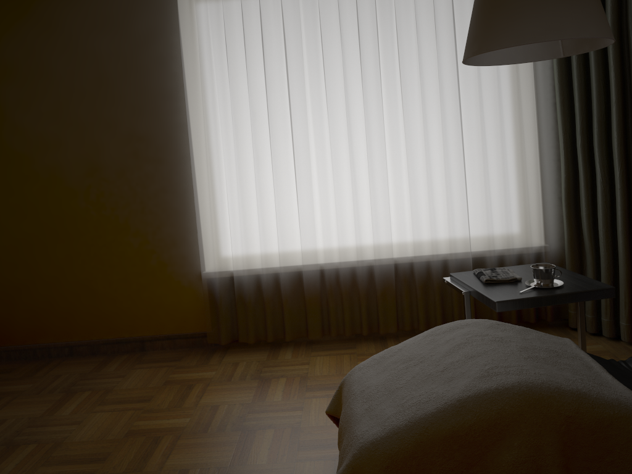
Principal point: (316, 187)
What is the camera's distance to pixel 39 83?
335 centimetres

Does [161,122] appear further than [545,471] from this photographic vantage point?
Yes

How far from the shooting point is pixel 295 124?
320cm

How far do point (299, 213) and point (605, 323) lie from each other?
5.86ft

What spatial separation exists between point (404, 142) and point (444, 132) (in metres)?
0.23

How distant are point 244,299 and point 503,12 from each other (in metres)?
2.29

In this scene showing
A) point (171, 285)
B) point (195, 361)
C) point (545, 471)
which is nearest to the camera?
point (545, 471)

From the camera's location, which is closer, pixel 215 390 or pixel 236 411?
pixel 236 411

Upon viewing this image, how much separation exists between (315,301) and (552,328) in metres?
1.40

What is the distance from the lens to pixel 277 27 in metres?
3.18

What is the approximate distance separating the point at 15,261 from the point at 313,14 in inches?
94.6

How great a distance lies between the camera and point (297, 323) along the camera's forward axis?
331 cm

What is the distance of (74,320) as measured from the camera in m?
3.45

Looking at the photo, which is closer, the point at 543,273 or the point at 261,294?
the point at 543,273

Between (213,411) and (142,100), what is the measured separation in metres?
1.86

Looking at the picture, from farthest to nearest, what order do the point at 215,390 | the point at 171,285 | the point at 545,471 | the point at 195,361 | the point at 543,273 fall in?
the point at 171,285 > the point at 195,361 > the point at 215,390 > the point at 543,273 > the point at 545,471

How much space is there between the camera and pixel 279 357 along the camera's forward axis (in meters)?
3.13

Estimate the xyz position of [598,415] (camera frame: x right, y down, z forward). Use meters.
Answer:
(0.72, 0.58, 1.39)

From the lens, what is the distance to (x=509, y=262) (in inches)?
126

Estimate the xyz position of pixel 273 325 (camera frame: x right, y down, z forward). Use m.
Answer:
(-0.26, 0.83, 3.30)

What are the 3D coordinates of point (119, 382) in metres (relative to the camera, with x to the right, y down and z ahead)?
(-1.08, 1.06, 2.98)

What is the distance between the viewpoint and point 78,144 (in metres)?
3.37

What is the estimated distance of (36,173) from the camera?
3392 millimetres
